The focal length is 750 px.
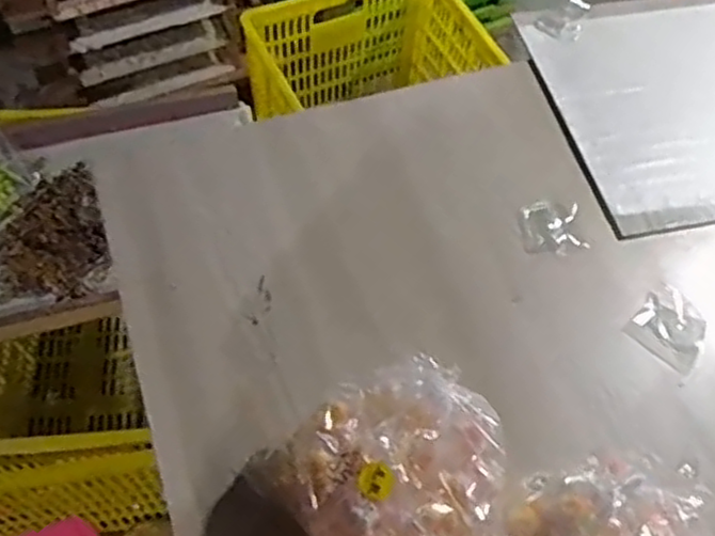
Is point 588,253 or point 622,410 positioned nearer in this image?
point 622,410

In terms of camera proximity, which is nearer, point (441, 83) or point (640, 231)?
point (640, 231)

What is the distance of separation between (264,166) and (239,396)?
0.279 metres

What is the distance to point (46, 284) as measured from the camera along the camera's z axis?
1.122 metres

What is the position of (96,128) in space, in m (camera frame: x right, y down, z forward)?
(-0.439, -0.234, 1.270)

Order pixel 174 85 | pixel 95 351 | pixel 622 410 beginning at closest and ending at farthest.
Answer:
1. pixel 622 410
2. pixel 95 351
3. pixel 174 85

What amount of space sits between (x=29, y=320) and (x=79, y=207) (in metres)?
0.186

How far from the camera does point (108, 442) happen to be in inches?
41.36

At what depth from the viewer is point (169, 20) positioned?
154.0 centimetres

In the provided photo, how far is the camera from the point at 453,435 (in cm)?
66.3

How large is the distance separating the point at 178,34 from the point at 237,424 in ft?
3.467

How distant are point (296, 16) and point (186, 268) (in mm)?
849

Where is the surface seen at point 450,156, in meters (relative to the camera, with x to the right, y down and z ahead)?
(0.114, -0.136, 0.921)

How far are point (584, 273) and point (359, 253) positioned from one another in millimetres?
258

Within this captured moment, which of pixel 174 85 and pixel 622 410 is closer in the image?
pixel 622 410

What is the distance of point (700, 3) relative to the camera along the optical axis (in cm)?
109.9

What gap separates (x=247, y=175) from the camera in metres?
0.886

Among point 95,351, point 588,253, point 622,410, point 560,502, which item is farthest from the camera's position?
point 95,351

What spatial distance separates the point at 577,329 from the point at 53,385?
1.009m

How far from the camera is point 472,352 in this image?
2.679ft

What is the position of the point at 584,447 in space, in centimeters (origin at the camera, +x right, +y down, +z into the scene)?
(22.5, 17.9, 75.0)

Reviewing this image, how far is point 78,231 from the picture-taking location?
3.737 feet

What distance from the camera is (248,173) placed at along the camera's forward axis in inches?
34.97
